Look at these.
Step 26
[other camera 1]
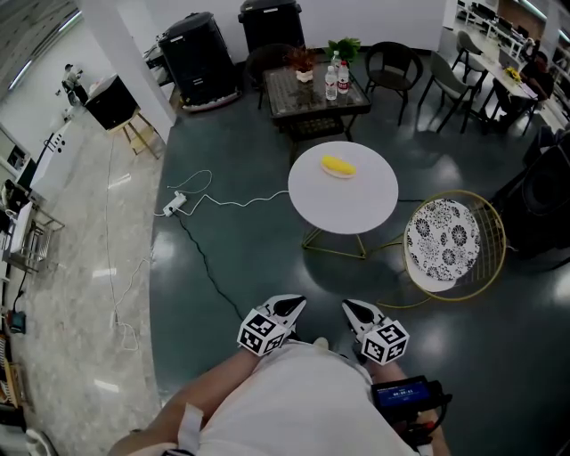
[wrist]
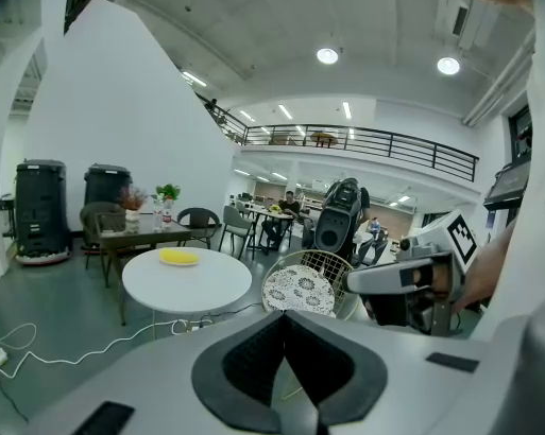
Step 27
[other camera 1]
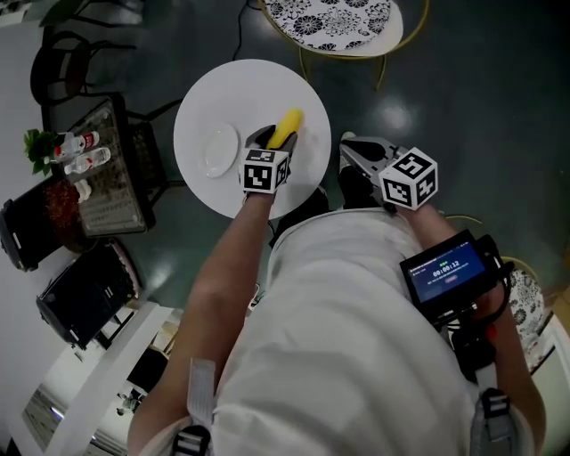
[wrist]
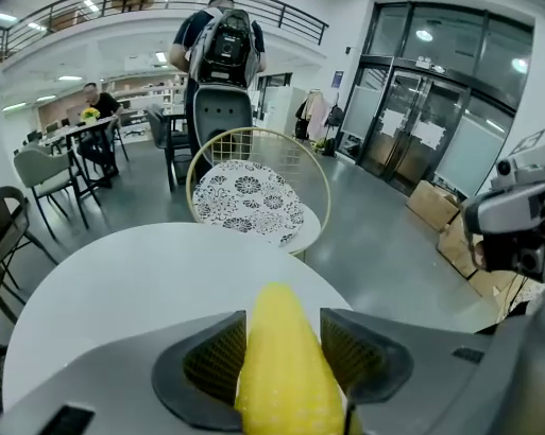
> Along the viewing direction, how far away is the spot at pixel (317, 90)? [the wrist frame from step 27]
Around 12.1 feet
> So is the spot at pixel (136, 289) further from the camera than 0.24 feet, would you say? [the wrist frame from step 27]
Yep
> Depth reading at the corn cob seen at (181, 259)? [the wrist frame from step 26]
Around 2.0 feet
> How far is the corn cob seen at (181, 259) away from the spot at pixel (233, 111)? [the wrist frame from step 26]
Around 22.5 feet
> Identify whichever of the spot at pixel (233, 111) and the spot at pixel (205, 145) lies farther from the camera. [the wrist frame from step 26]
The spot at pixel (233, 111)
